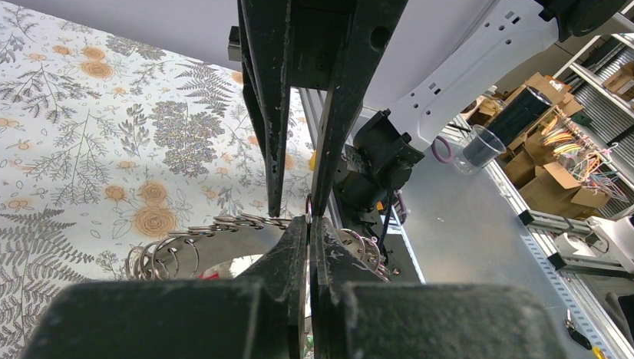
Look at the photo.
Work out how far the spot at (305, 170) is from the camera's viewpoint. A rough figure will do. Roughly 0.54 metres.
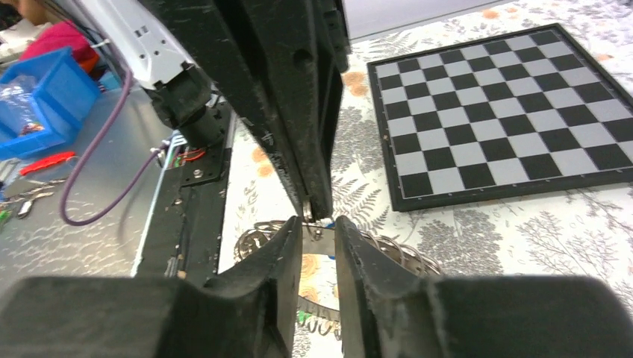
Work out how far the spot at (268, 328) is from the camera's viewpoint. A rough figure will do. Roughly 0.08 metres.
